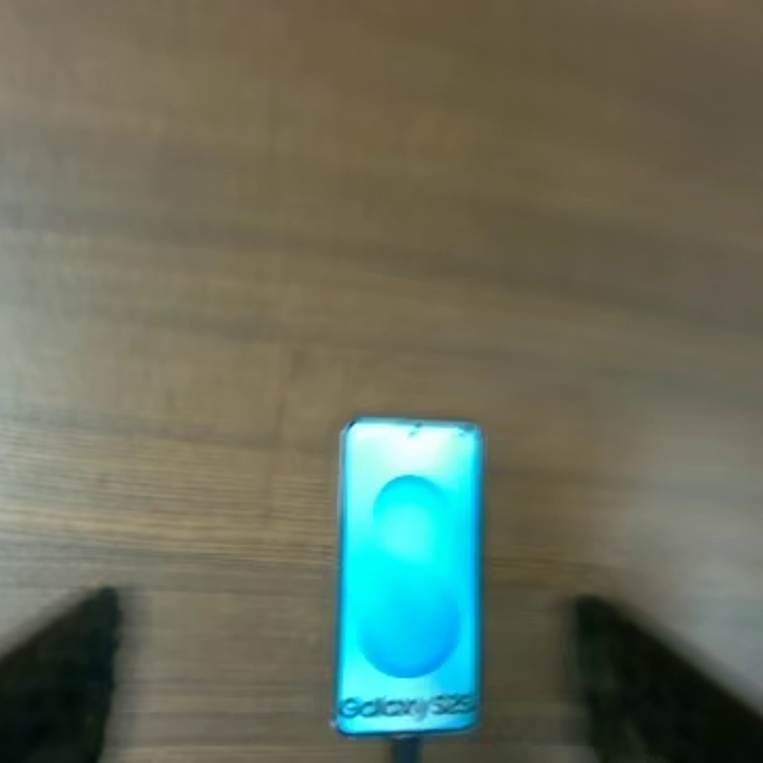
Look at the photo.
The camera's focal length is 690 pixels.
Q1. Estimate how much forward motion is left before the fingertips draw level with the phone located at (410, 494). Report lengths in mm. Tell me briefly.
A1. The phone: 206 mm.

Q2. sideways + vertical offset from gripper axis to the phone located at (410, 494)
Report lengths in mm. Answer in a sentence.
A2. It's 26 mm right and 124 mm down in the gripper's frame.

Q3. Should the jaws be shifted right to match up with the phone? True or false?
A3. true

